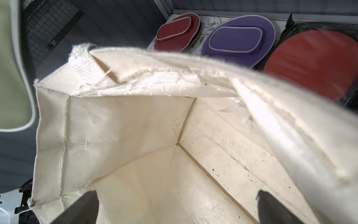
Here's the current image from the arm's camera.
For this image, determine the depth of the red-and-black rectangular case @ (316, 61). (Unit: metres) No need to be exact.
0.32 m
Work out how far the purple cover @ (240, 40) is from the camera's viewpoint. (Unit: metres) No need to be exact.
0.45 m
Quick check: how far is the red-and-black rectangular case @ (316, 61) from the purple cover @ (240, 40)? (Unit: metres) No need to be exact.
0.19 m
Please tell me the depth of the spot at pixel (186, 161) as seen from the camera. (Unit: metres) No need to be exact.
0.38 m
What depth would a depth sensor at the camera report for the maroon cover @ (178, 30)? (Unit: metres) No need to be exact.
0.59 m
